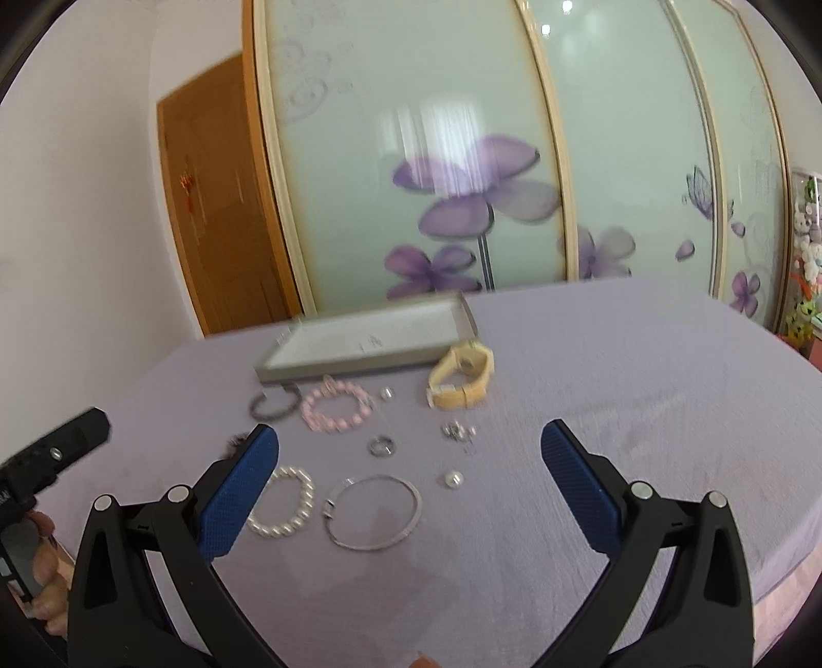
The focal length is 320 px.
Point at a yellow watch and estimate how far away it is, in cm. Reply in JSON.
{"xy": [469, 358], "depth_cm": 33.4}
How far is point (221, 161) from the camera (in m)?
1.24
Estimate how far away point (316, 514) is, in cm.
20.1
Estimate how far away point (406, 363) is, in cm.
37.3
